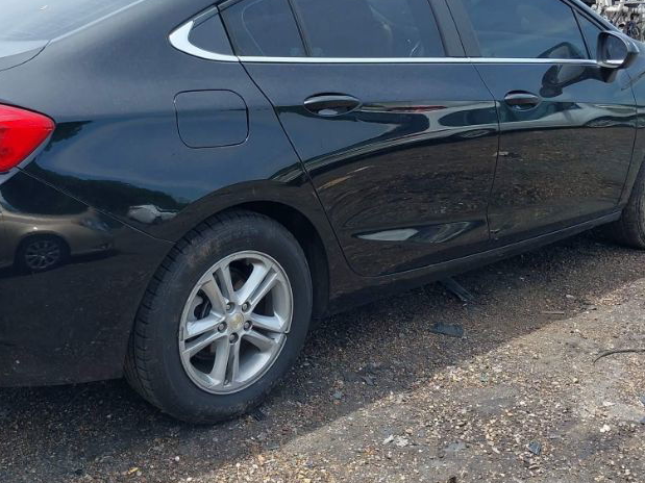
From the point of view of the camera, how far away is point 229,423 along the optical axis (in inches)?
124

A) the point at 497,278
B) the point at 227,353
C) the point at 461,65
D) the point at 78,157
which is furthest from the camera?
the point at 497,278

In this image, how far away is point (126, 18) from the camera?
2.83 m

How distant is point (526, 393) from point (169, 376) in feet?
4.38

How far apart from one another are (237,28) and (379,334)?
4.91ft

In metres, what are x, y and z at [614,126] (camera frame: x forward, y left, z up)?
(4.43, -1.37, 0.55)

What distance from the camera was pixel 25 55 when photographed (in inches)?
105

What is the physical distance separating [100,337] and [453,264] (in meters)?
1.65

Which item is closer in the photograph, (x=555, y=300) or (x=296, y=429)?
(x=296, y=429)

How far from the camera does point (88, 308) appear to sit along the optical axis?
2642mm

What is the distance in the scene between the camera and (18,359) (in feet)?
8.61

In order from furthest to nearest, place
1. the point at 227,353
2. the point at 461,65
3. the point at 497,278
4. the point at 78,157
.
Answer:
the point at 497,278, the point at 461,65, the point at 227,353, the point at 78,157

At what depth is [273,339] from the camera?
3.18m

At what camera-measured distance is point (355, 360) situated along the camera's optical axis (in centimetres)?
365

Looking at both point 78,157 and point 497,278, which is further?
point 497,278

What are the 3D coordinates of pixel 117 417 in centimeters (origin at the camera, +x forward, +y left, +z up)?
(314, 71, -61)

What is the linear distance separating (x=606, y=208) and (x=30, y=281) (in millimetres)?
3032

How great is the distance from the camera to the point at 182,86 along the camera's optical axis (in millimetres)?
2806

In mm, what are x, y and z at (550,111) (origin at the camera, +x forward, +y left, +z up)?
(4047, -984, 565)

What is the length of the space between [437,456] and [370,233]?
32.9 inches

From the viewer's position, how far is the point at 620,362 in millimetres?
3703

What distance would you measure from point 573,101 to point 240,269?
1.92 meters
